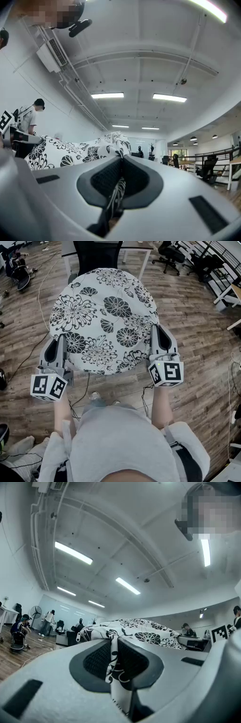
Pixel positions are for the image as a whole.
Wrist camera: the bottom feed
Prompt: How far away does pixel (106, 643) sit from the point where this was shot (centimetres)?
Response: 9.1 centimeters.

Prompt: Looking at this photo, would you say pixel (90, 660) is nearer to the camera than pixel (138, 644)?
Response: Yes.

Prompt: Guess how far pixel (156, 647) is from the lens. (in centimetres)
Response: 7.5 centimeters.

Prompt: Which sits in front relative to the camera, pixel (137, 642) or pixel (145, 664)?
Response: Pixel (145, 664).

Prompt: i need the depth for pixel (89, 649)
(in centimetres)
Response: 6.9 centimeters.

